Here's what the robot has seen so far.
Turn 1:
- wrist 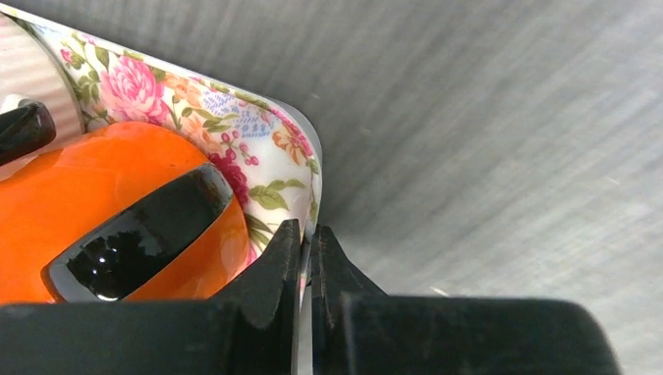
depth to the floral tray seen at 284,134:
13.8 centimetres.
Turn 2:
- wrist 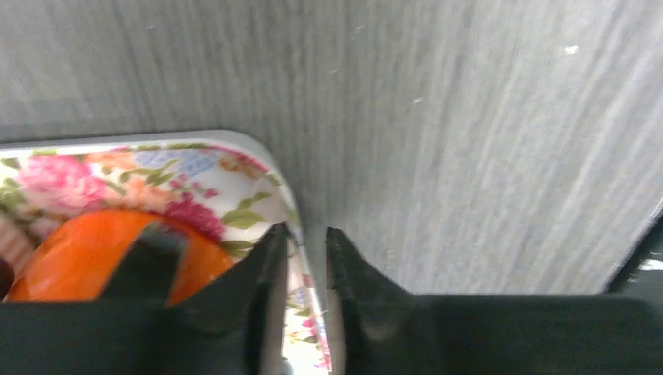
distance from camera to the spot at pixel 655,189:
13.7 centimetres.
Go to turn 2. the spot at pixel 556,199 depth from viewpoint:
14.2 centimetres.
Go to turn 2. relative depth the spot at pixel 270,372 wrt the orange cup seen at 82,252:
-5.5 centimetres.
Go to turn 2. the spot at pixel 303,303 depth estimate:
19.1 centimetres.
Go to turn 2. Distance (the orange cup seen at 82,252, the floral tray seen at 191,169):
4.6 centimetres.
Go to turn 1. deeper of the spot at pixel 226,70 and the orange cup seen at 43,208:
The spot at pixel 226,70.
